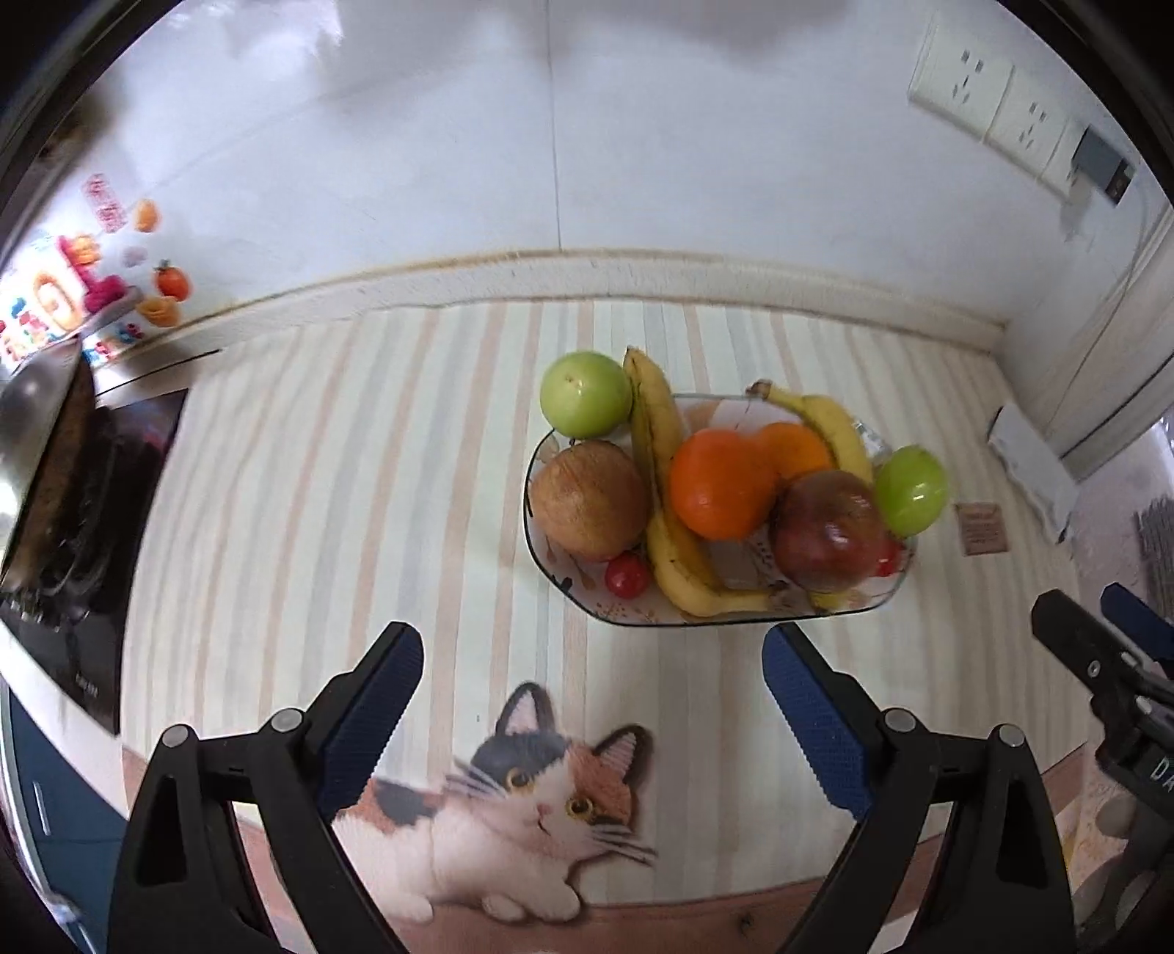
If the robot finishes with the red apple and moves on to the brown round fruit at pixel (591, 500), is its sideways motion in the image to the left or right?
left

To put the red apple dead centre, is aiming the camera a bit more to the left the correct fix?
no

